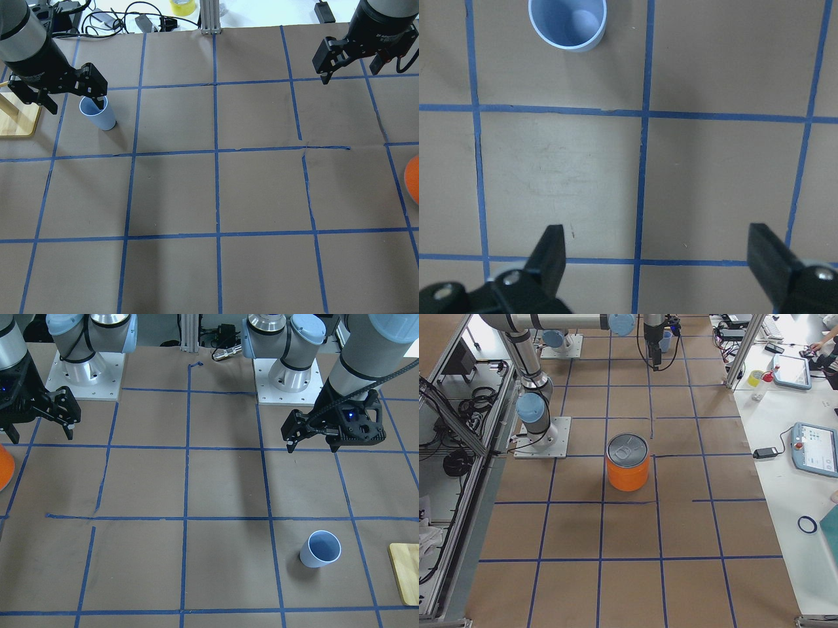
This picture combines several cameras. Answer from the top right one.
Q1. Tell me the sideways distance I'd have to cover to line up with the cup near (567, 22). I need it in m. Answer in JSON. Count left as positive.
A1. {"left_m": 0.106}

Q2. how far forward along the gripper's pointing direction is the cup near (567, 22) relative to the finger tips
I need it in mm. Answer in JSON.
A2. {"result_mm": 286}

